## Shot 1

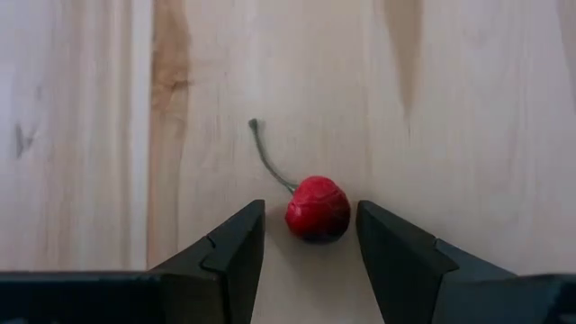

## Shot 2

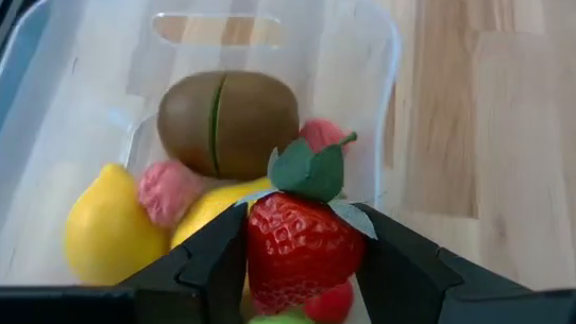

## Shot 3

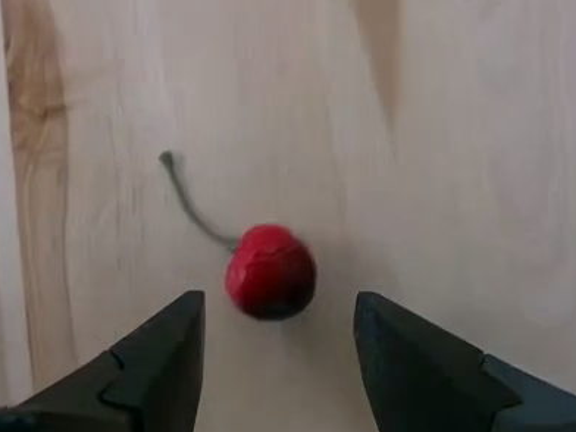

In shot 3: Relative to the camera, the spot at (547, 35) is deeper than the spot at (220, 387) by 28 mm.
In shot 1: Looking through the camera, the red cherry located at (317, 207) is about 101 mm away.
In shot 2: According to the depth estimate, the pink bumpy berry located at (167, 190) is 135 mm from the camera.
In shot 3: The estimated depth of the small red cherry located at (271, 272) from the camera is 109 mm.
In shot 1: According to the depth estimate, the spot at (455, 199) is 115 mm from the camera.
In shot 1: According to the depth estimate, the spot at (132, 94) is 117 mm from the camera.
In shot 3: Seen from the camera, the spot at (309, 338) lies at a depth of 126 mm.
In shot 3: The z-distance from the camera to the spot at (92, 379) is 61 mm.
